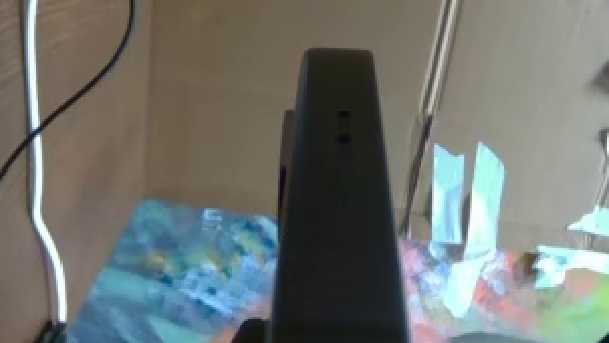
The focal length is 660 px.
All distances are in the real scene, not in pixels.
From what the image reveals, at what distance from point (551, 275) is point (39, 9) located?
94.4 cm

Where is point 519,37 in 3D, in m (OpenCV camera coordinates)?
(0.320, -0.201, 0.972)

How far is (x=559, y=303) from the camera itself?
118.0cm

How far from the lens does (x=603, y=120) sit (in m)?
1.023

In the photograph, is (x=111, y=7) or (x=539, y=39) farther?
(x=539, y=39)

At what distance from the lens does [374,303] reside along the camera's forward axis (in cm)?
7.4

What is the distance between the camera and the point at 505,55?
0.985m

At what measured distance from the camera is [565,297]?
1.173 m

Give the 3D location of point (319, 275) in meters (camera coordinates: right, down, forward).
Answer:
(0.002, 0.012, 0.078)

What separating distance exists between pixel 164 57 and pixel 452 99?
0.450 metres

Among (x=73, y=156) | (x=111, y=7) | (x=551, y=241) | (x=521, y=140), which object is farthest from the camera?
(x=551, y=241)

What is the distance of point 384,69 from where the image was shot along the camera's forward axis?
0.999 metres

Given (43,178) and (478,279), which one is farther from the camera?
(478,279)

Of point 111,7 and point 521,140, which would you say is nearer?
point 111,7

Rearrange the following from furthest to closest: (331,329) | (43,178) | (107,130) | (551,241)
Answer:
(551,241)
(107,130)
(43,178)
(331,329)

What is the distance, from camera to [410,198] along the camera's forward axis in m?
1.093

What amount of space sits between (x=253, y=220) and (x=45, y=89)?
0.583 meters

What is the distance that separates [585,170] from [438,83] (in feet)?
0.936

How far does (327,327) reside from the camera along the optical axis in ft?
0.235

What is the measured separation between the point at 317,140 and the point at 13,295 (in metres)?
0.576

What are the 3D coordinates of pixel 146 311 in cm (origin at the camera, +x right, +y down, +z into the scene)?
(-29.4, 25.7, 123.3)

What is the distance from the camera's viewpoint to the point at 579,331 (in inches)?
47.16

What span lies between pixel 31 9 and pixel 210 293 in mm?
773
